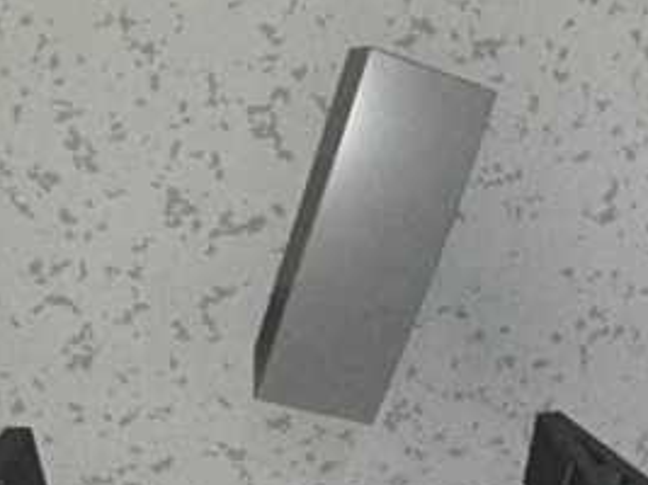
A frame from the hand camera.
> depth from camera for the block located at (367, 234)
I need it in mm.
204
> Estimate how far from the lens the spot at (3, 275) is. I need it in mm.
239
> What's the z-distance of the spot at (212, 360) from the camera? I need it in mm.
259
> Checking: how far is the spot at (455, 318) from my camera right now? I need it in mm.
266
